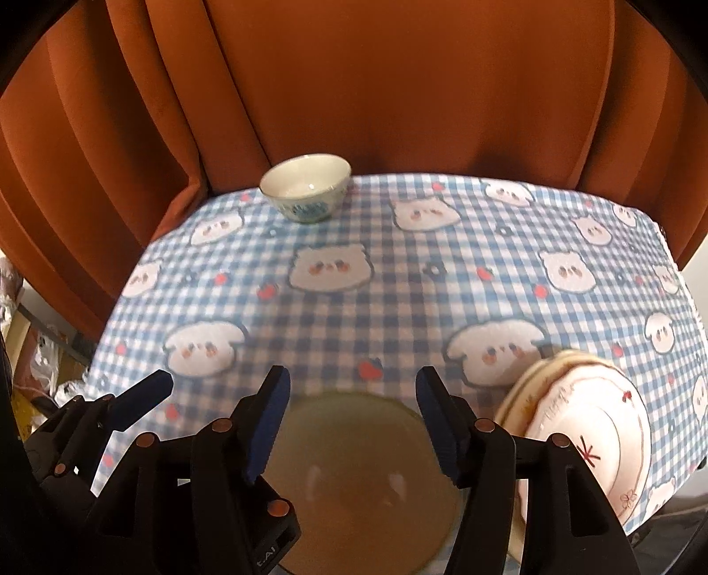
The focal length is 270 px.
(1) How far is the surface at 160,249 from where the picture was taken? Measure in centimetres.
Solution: 39.6 cm
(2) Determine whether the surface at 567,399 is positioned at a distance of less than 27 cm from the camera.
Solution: Yes
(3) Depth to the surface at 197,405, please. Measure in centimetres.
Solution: 23.9 cm
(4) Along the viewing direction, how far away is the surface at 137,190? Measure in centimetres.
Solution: 39.0 cm
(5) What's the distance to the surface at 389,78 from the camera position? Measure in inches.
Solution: 11.2 in
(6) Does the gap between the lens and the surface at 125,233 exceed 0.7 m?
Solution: No
